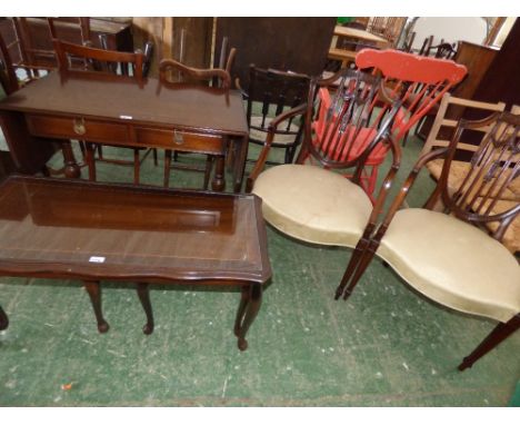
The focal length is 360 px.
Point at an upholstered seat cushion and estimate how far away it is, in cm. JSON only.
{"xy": [313, 204], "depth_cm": 145.0}
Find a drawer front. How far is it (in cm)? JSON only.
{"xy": [77, 129], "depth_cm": 141.2}
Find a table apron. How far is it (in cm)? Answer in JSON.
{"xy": [123, 134], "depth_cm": 144.3}
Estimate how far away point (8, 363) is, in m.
1.235
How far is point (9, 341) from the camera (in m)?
1.289
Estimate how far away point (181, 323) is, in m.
1.437
